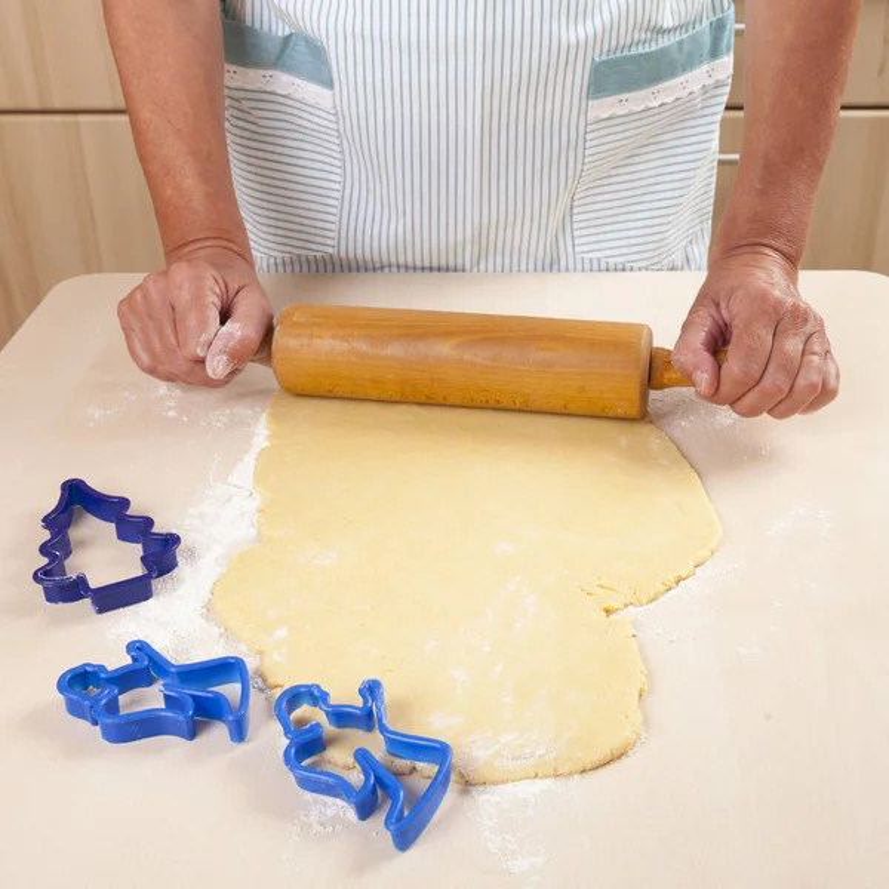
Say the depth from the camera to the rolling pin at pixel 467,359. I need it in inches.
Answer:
43 in, roughly.
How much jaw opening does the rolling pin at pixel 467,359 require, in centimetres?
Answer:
6 cm or so.
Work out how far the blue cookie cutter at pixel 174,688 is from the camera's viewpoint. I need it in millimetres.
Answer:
Around 853 mm.
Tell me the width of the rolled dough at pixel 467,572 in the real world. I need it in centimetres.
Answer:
It measures about 25 cm.
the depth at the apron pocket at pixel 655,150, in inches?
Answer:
That's 50 in.
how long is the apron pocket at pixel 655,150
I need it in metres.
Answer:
That's around 0.19 m.
